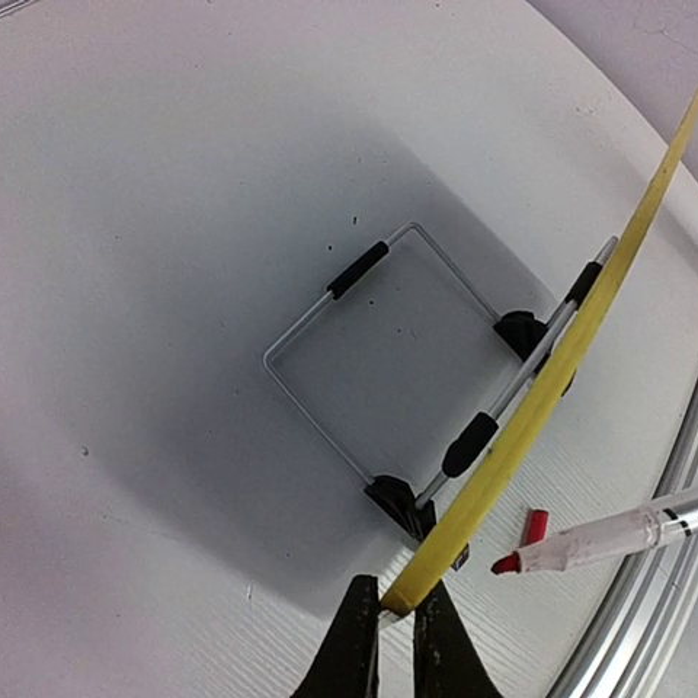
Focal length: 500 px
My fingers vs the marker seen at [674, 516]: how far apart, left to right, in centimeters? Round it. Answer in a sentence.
With respect to the gripper tips, the lateral displacement of the marker seen at [674, 516] is 5 centimeters right.

